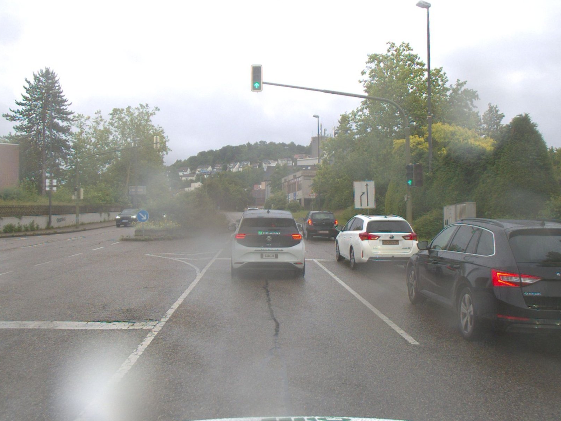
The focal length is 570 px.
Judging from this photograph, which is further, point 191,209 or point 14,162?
point 14,162

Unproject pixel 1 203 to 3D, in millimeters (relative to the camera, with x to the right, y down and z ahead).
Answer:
(-20753, -473, 41951)

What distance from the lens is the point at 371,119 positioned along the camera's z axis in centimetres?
4964

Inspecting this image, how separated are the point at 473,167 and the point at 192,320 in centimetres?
1636

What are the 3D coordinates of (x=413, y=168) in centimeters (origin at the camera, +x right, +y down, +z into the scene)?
(625, -189, 2661)

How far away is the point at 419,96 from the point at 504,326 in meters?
41.4

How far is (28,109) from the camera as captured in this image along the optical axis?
7033 cm

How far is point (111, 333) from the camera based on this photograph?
7217 mm

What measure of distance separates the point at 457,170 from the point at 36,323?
18.2 meters

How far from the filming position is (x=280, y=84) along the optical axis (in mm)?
22262

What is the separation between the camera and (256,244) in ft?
41.6

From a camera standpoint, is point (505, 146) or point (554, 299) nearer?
point (554, 299)

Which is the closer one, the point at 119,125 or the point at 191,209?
the point at 191,209

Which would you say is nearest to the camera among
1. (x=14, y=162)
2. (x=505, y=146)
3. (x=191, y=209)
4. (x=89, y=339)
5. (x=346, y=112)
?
(x=89, y=339)

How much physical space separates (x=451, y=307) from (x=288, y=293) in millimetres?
3626

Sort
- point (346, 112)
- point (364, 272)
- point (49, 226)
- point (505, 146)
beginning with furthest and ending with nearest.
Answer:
1. point (346, 112)
2. point (49, 226)
3. point (505, 146)
4. point (364, 272)

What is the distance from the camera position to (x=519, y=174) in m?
18.6

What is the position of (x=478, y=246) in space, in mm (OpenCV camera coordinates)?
(2551, 442, 7325)

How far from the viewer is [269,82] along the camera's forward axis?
876 inches

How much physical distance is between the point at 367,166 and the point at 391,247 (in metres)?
24.8

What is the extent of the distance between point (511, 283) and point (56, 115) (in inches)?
2928

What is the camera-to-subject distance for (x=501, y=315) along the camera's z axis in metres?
6.39

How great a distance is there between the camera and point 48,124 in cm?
7287
